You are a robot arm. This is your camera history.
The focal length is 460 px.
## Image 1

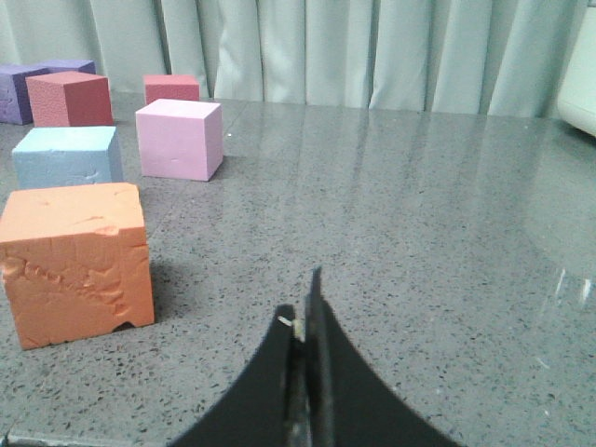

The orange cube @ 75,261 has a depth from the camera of 0.215 m.
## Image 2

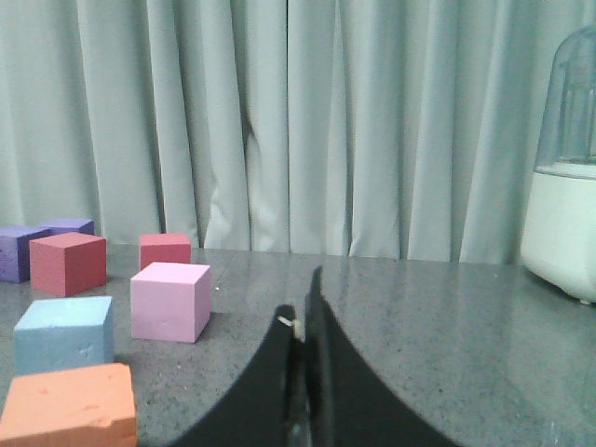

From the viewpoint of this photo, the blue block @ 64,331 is 0.339 m away.
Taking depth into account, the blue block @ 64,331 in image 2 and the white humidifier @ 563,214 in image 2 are 0.604 m apart.
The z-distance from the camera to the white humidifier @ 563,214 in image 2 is 0.619 m.
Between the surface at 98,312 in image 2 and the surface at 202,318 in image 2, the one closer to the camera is the surface at 98,312 in image 2.
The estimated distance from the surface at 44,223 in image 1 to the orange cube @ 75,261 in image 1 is 0.024 m.
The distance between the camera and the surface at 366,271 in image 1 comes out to 0.302 m.
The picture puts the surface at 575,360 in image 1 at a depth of 0.236 m.
